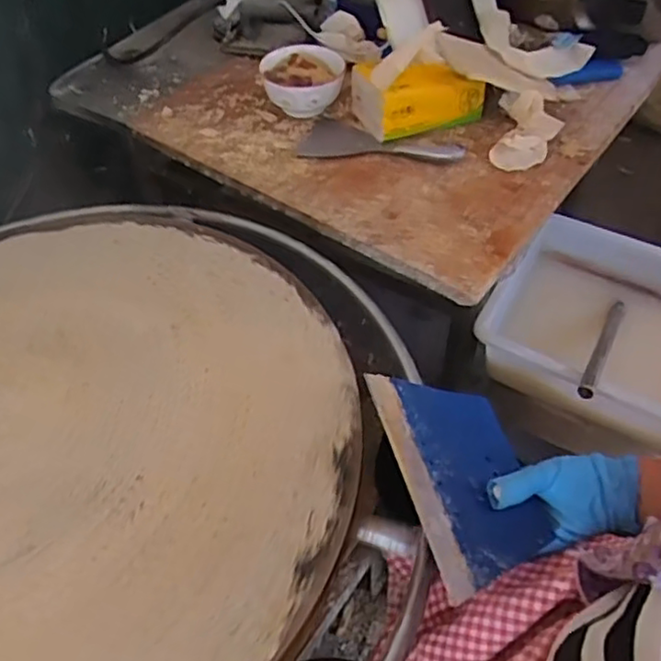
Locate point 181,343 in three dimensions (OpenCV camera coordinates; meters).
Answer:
(-0.146, 0.013, 0.641)

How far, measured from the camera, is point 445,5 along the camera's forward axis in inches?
39.51

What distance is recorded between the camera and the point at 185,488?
21.54 inches

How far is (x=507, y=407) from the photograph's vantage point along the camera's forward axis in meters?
0.943

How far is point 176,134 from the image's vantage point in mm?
916

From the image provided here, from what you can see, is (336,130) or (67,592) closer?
(67,592)

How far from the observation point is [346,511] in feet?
1.735

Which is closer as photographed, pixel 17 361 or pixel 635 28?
pixel 17 361

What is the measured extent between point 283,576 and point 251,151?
58.0 cm

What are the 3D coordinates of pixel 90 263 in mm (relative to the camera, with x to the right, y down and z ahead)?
(-264, -74, 719)

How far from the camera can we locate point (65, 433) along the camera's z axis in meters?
0.589

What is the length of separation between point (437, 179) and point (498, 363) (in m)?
0.253

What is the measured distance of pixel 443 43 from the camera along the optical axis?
846mm

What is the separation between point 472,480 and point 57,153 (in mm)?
971

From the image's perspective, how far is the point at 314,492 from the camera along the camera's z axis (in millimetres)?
541

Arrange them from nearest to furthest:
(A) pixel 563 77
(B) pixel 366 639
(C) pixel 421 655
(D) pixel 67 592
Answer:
(D) pixel 67 592 < (C) pixel 421 655 < (A) pixel 563 77 < (B) pixel 366 639

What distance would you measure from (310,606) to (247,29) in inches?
36.51

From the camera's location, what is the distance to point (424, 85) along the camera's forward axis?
840 millimetres

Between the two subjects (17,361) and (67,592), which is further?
(17,361)

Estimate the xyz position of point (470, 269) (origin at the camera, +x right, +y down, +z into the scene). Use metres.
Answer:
(0.155, -0.067, 0.723)

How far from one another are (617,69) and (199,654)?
2.960ft

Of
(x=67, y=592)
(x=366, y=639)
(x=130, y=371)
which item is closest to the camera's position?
(x=67, y=592)

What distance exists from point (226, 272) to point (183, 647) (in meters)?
0.374
